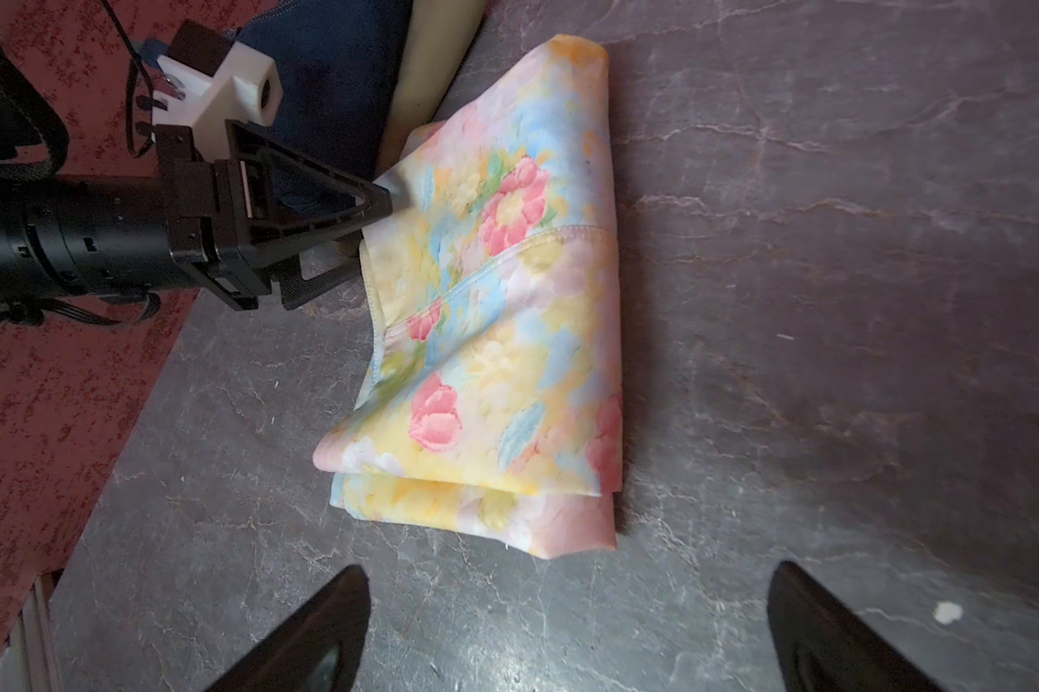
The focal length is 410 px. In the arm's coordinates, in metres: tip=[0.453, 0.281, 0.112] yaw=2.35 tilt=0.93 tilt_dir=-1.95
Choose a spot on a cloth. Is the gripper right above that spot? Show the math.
Cloth: at (478, 443)
Where the gripper would land: (670, 563)
Error right in the picture ≈ -0.070 m
Error up in the picture ≈ 0.045 m
Picture right, in the arm's axes = (cos(yaw), sin(yaw)) = (cos(2.35), sin(2.35)) = (-0.703, 0.711)
Picture up, in the arm's axes = (-sin(yaw), cos(yaw)) = (-0.711, -0.703)
Move = error right * picture right + error up * picture up = -0.070 * (-0.703, 0.711) + 0.045 * (-0.711, -0.703) = (0.017, -0.081) m
New position = tip + move = (0.453, 0.281) + (0.017, -0.081) = (0.470, 0.200) m
Distance to move = sqrt(0.017^2 + (-0.081)^2) = 0.083 m
Lined up (within 0.02 m)? 0.083 >= 0.02, so no
